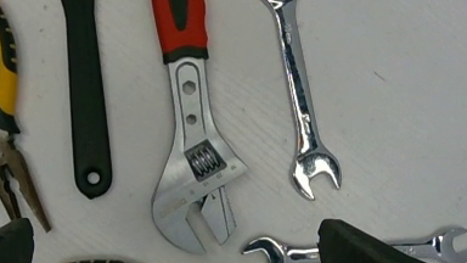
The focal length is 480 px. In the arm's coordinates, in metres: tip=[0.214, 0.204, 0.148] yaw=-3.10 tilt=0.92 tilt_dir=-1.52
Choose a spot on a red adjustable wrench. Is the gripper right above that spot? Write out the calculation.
Red adjustable wrench: at (180, 44)
Spot straight below the gripper: (176, 214)
Error right in the image ≈ 0.002 m
Error up in the image ≈ 0.106 m
Image right, in the arm's axes = (cos(yaw), sin(yaw)) = (cos(-3.10), sin(-3.10)) = (-0.999, -0.042)
Image up, in the arm's axes = (-sin(yaw), cos(yaw)) = (0.042, -0.999)
Move = error right × image right + error up × image up = 0.002 × (-0.999, -0.042) + 0.106 × (0.042, -0.999) = (0.002, -0.106) m
Target = tip + move = (0.214, 0.204) + (0.002, -0.106) = (0.216, 0.098) m
Distance to move = √(0.002² + (-0.106)²) = 0.106 m
Lined up (within 0.02 m)? 0.106 ≥ 0.02, so no
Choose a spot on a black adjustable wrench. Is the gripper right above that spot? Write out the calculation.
Black adjustable wrench: at (80, 68)
Spot straight below the gripper: (176, 214)
Error right in the image ≈ -0.061 m
Error up in the image ≈ 0.093 m
Image right, in the arm's axes = (cos(yaw), sin(yaw)) = (cos(-3.10), sin(-3.10)) = (-0.999, -0.042)
Image up, in the arm's axes = (-sin(yaw), cos(yaw)) = (0.042, -0.999)
Move = error right × image right + error up × image up = -0.061 × (-0.999, -0.042) + 0.093 × (0.042, -0.999) = (0.065, -0.090) m
Target = tip + move = (0.214, 0.204) + (0.065, -0.090) = (0.279, 0.114) m
Distance to move = √(0.065² + (-0.090)²) = 0.111 m
Lined up (within 0.02 m)? 0.111 ≥ 0.02, so no
